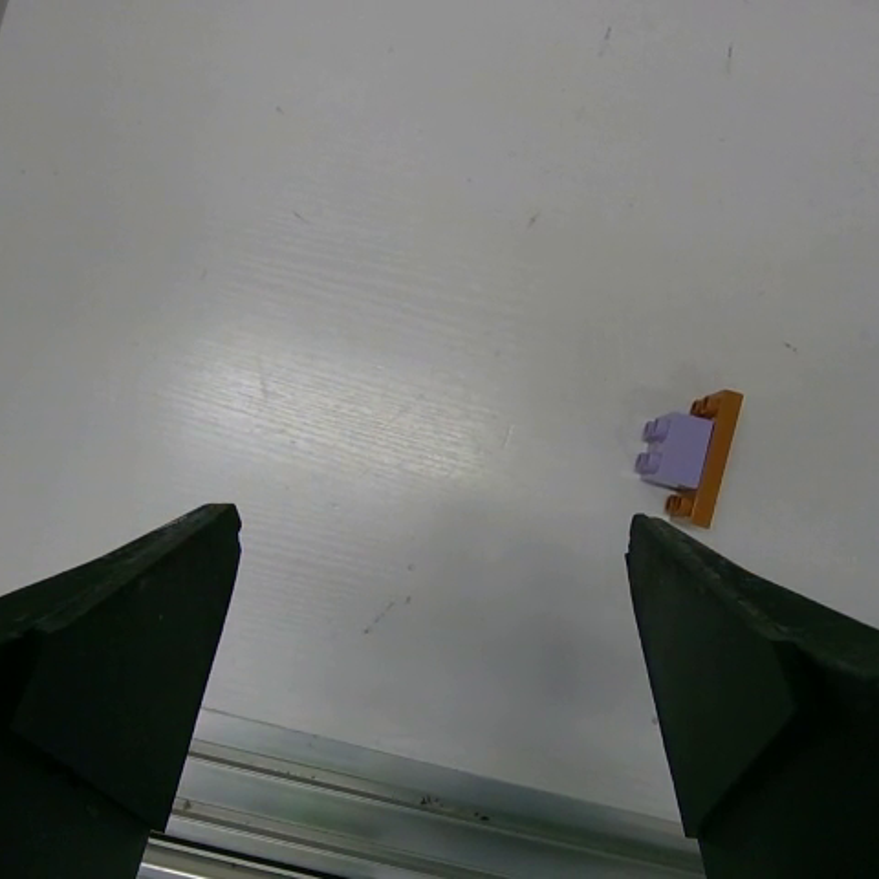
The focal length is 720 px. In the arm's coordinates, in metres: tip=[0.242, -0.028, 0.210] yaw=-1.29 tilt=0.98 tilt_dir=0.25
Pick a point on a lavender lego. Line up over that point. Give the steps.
Lavender lego: at (680, 438)
Going straight down, the gripper lands at: (432, 522)
Error right in the image ~ 0.112 m
Error up in the image ~ 0.037 m
Image right, in the arm's axes = (cos(yaw), sin(yaw)) = (cos(-1.29), sin(-1.29)) = (0.277, -0.961)
Image up, in the arm's axes = (-sin(yaw), cos(yaw)) = (0.961, 0.277)
Move = error right * image right + error up * image up = 0.112 * (0.277, -0.961) + 0.037 * (0.961, 0.277) = (0.067, -0.097) m
New position = tip + move = (0.242, -0.028) + (0.067, -0.097) = (0.309, -0.125) m
Distance to move = sqrt(0.067**2 + (-0.097)**2) = 0.118 m
Already lined up (within 0.02 m)? 0.118 >= 0.02, so no
